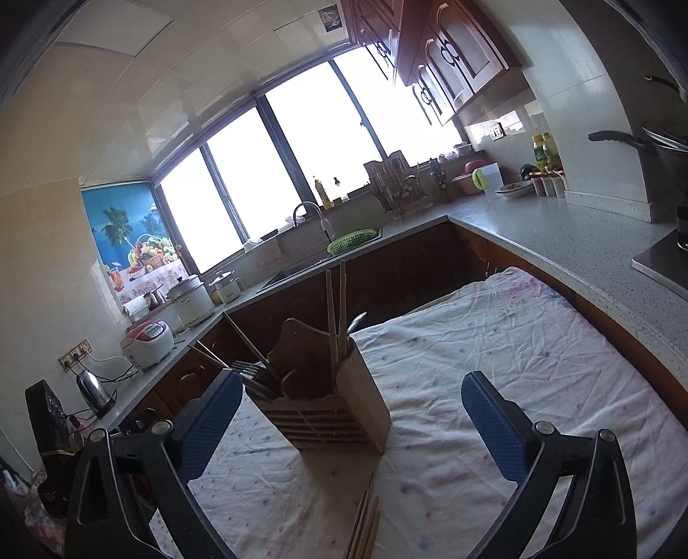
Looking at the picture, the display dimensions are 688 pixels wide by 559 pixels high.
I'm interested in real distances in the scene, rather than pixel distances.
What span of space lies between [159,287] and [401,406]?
82.84 inches

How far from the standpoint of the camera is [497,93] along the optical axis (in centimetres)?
72.6

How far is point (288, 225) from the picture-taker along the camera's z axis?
1861 mm

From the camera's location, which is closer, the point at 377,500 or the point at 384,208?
the point at 377,500

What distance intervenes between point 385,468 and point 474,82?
1.165 metres

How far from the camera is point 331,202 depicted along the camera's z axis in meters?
1.746

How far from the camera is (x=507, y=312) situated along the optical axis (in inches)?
16.38

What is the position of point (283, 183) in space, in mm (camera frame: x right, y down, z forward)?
(-519, -877, 1912)

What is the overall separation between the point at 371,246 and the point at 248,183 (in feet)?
4.386

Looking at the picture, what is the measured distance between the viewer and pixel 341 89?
62.04 inches

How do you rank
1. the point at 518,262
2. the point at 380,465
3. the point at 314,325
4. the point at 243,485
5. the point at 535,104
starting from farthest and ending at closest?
the point at 314,325 > the point at 535,104 > the point at 518,262 > the point at 243,485 > the point at 380,465

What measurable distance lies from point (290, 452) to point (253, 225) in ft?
6.677

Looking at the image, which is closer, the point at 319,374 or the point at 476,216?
the point at 319,374

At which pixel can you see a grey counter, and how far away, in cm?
(559, 240), 42.9 cm

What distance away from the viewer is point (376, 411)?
0.303m

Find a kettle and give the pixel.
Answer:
(97, 391)

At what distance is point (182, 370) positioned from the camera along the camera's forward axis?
1089 millimetres

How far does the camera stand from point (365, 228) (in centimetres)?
175.3

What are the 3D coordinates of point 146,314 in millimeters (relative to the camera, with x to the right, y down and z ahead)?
(-1429, 139, 1468)
